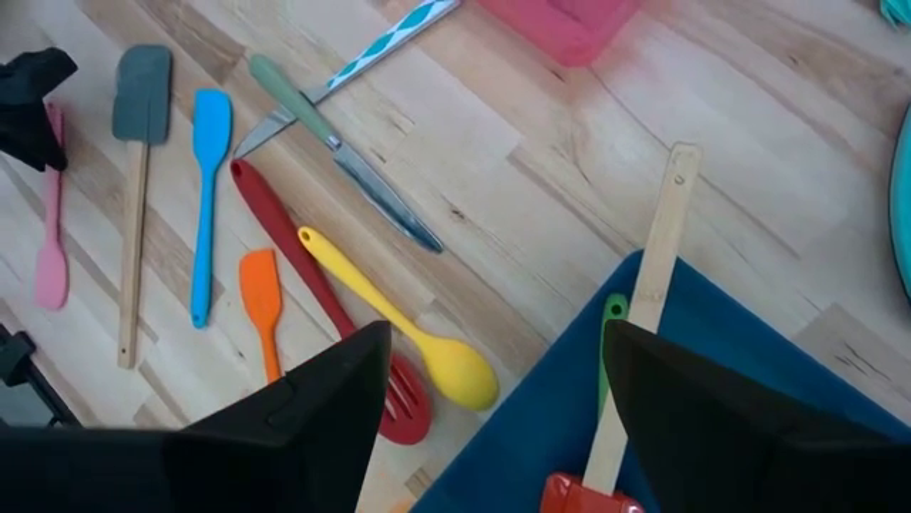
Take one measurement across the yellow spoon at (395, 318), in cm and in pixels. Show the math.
Real size ≈ 19.7 cm
Edges: (299, 239), (494, 401)
Apparent size = √((494 − 299)² + (401 − 239)²) = 254 px
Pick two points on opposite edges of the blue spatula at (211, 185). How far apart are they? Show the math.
Real size ≈ 18.8 cm
Edges: (209, 305), (213, 90)
Apparent size = √((213 − 209)² + (305 − 90)²) = 215 px
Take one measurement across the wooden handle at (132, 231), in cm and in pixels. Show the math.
Real size ≈ 21.4 cm
Edges: (125, 366), (138, 142)
Apparent size = √((138 − 125)² + (366 − 142)²) = 224 px
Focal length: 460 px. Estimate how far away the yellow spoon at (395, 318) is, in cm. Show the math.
Distance = focal length × real size ÷ apparent size = 460 × 19.7 ÷ 254 = 35.7 cm
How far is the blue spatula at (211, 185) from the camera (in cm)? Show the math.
Distance = focal length × real size ÷ apparent size = 460 × 18.8 ÷ 215 = 40.2 cm
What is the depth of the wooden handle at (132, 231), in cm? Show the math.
Distance = focal length × real size ÷ apparent size = 460 × 21.4 ÷ 224 = 43.9 cm
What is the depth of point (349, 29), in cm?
35.8
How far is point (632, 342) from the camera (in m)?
0.09
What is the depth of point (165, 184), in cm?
41.8
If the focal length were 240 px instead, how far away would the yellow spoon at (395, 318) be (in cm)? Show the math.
Distance = focal length × real size ÷ apparent size = 240 × 19.7 ÷ 254 = 18.6 cm
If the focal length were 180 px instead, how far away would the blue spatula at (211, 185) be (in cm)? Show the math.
Distance = focal length × real size ÷ apparent size = 180 × 18.8 ÷ 215 = 15.7 cm
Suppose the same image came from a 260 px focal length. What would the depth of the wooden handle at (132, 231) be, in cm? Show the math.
Distance = focal length × real size ÷ apparent size = 260 × 21.4 ÷ 224 = 24.8 cm
